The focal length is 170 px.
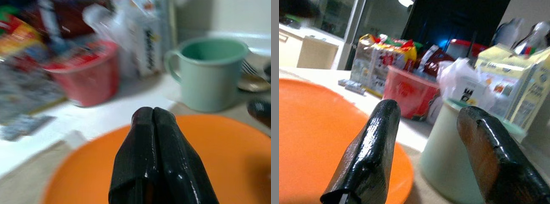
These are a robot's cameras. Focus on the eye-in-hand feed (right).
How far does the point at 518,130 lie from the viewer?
173mm

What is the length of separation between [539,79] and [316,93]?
1.209 ft

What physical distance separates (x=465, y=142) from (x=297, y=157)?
12.2cm

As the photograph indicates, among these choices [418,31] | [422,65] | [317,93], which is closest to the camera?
[317,93]

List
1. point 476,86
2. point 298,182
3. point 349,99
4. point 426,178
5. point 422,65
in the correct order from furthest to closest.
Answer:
point 422,65 > point 349,99 > point 476,86 > point 426,178 > point 298,182

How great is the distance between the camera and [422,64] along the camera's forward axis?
1.459 feet

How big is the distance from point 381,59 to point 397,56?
4.1 cm

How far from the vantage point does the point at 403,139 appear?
249 millimetres

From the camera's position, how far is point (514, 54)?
0.38 metres

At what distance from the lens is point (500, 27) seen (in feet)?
1.80

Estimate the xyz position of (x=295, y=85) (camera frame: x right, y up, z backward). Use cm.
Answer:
(-16.4, 2.0, -23.4)

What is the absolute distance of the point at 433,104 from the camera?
1.109 feet

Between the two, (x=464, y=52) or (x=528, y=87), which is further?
(x=464, y=52)

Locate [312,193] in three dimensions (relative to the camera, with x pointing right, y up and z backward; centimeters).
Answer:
(-6.2, -5.6, -10.3)

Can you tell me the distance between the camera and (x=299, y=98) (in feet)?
0.71

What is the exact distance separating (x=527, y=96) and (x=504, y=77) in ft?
0.17

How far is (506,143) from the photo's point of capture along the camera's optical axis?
0.06m

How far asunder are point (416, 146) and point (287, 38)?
5.798 feet

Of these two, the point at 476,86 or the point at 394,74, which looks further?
the point at 394,74

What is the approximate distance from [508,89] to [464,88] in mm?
94

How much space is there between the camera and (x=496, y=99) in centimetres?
32.8

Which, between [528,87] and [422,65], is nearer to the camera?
[528,87]

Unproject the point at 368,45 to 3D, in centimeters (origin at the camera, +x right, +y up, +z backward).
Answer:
(-11.7, 13.9, -43.5)
